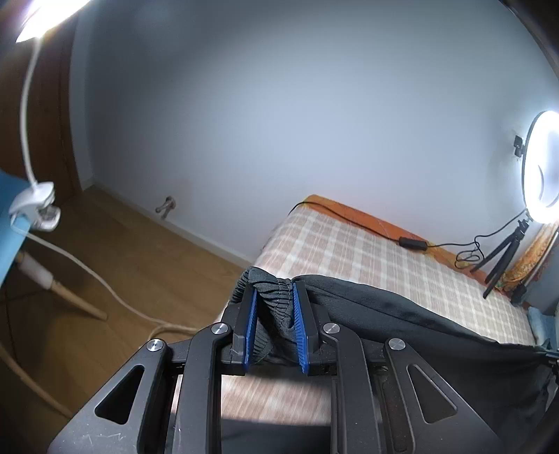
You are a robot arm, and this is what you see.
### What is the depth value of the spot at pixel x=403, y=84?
About 10.2 in.

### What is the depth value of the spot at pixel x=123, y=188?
About 28.9 in.

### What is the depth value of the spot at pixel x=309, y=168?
About 16.8 in.

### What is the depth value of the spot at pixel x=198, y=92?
About 15.9 in.

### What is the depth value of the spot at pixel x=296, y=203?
About 19.0 in.

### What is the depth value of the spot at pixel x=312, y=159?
About 16.3 in.

